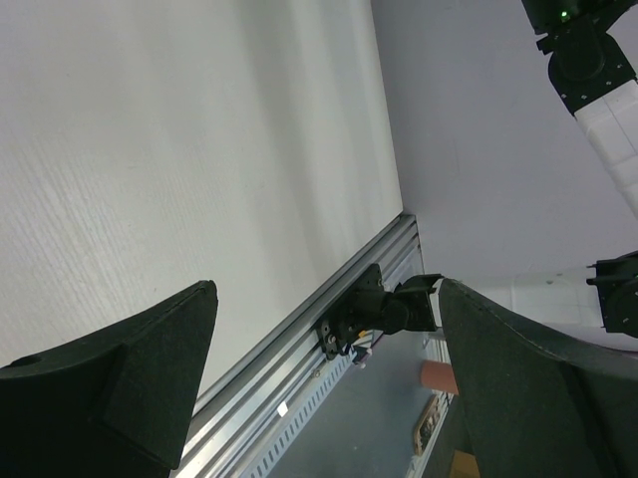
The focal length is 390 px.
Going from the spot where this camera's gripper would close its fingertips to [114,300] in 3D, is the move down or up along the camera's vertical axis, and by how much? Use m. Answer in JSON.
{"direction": "down", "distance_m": 0.032}

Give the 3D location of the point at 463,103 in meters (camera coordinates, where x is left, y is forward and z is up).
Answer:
(-0.258, 0.719, 0.254)

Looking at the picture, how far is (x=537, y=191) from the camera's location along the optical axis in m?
0.719

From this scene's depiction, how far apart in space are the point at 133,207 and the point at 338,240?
0.337 meters

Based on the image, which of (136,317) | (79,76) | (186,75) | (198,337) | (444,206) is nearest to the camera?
(136,317)

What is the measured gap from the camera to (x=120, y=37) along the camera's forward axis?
32.2 cm

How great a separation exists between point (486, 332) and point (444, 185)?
2.449 feet

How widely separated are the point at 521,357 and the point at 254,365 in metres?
0.425

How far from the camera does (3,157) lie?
0.260 metres

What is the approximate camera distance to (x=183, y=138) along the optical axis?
14.81 inches

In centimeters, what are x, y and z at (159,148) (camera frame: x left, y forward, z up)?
(15.1, 35.5, 8.3)

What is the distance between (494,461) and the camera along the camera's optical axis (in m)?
0.098

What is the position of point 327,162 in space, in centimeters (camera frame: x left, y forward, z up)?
(-0.5, 58.1, 11.5)

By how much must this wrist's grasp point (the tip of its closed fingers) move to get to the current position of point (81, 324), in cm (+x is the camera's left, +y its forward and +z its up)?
(19.2, 15.4, -4.7)

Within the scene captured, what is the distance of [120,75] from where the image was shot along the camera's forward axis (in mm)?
323

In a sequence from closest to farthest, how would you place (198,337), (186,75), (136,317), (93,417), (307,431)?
(93,417) → (136,317) → (198,337) → (186,75) → (307,431)

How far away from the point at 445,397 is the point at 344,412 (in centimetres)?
53.3

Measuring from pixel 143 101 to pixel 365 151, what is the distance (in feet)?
1.352

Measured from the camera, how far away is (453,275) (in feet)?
2.899

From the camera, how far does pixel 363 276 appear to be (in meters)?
0.662

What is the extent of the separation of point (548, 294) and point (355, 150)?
1.176ft

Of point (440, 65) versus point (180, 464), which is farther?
point (440, 65)

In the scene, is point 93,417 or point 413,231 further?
point 413,231

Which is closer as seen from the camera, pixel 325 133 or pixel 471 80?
pixel 325 133

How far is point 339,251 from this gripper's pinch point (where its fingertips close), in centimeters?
46.9

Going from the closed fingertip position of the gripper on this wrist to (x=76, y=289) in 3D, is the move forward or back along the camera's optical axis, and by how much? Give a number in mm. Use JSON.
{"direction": "forward", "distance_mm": 150}

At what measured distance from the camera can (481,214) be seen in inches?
31.19
